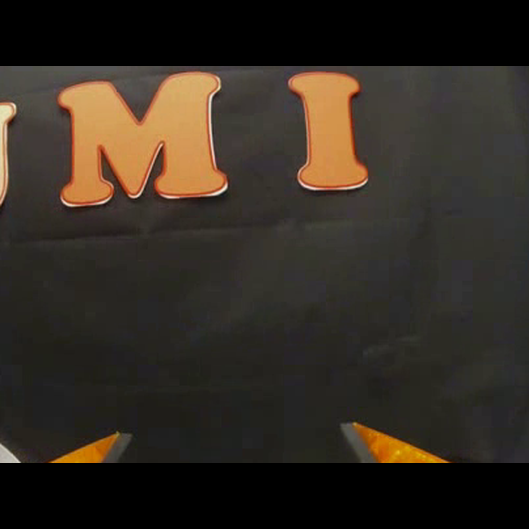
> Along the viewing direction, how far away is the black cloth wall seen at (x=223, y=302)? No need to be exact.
1.02 m
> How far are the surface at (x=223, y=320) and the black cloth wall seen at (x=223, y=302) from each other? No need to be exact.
0.05 m
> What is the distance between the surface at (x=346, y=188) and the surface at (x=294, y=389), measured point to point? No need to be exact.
0.59 m
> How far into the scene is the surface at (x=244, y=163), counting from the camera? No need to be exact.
1.02 m
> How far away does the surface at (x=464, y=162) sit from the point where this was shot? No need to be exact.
1.05 m
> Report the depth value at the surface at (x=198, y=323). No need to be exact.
1.02 m
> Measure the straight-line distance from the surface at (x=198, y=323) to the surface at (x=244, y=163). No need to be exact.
0.46 m
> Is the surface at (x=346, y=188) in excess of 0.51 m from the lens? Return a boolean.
true
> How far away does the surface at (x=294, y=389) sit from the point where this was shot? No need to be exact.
1.04 m
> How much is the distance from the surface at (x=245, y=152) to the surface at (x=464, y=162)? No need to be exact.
0.59 m
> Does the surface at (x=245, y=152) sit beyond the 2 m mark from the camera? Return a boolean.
false
